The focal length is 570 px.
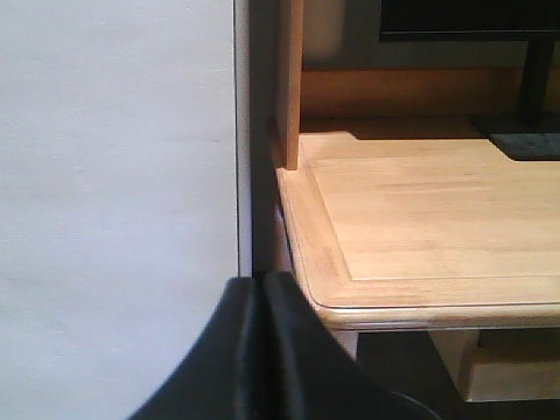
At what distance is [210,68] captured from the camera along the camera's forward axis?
686 mm

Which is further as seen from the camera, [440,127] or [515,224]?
[440,127]

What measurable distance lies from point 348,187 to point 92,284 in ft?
1.24

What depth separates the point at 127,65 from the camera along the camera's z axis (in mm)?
677

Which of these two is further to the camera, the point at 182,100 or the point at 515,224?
the point at 182,100

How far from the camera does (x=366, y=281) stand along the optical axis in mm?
530

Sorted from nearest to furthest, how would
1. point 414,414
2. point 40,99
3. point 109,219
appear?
point 414,414 → point 40,99 → point 109,219

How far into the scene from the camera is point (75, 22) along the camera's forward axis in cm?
65.1

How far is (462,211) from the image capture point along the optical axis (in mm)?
658

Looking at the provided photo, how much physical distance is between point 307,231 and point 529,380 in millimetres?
243

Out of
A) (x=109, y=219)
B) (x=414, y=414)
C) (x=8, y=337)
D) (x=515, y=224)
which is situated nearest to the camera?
(x=414, y=414)

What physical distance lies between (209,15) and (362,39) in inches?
15.11

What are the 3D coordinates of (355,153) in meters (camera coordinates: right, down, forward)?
(0.106, -0.080, 0.816)

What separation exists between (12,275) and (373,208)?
49.8cm

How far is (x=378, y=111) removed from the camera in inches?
37.93

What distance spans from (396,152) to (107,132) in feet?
1.29

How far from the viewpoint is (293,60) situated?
0.69m

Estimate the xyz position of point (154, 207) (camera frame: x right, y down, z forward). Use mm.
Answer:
(-166, -4, 763)

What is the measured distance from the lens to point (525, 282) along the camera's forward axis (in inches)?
21.12

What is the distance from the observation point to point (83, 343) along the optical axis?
2.780ft

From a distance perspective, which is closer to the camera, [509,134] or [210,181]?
[210,181]

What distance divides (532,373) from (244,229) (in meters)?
0.39

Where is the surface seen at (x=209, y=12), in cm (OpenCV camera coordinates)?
(-8.2, -22.9, 65.6)
